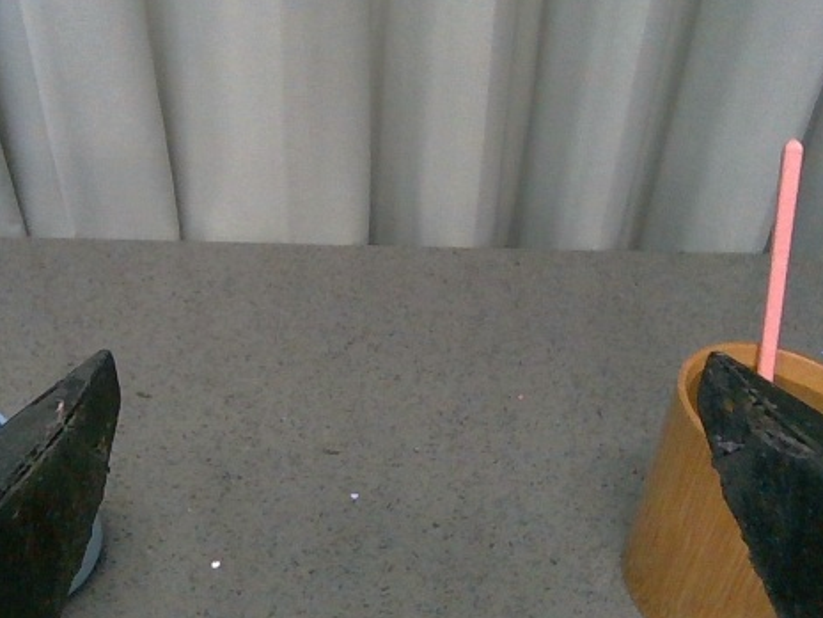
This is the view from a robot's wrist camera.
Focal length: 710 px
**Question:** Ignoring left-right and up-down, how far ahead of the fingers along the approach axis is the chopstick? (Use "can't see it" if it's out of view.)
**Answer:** 0.186 m

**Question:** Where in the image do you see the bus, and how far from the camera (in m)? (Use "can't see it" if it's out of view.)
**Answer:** can't see it

